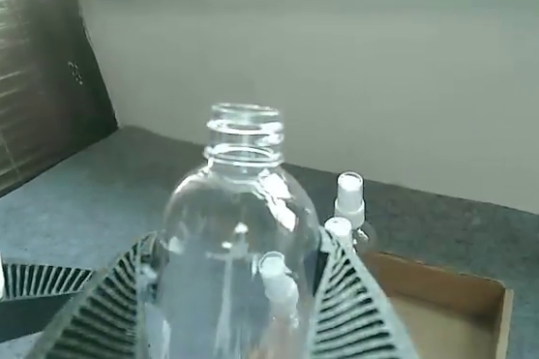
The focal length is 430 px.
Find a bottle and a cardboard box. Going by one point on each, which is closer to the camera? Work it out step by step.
Bottle: at (237, 208), depth: about 10.9 cm
Cardboard box: at (455, 314), depth: about 36.8 cm
Compare the depths: 10.9 < 36.8
Closer: bottle
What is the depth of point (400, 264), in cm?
38.4
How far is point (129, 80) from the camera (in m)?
0.76
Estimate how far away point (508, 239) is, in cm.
43.2
